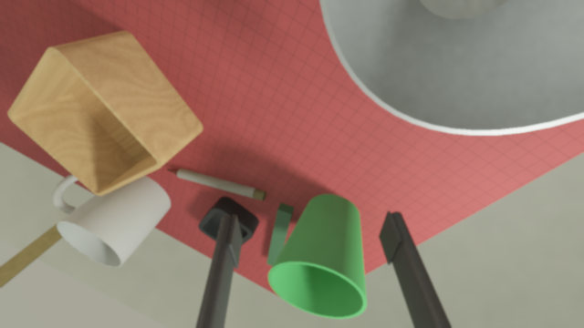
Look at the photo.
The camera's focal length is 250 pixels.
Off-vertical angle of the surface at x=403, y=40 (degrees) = 33
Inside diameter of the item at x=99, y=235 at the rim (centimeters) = 8
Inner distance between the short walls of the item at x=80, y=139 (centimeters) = 13
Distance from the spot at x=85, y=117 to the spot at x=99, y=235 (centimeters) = 14
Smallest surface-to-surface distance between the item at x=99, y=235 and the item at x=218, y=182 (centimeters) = 5
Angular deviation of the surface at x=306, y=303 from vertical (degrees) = 9
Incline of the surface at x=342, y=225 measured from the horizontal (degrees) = 82
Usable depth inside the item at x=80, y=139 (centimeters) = 6
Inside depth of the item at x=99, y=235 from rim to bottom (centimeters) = 10
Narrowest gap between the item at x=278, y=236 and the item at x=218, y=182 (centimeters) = 2
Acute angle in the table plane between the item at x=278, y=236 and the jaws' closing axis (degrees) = 79
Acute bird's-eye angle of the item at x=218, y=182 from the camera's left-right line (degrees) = 4
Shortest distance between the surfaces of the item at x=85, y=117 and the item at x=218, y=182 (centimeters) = 2
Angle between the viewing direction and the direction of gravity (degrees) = 40
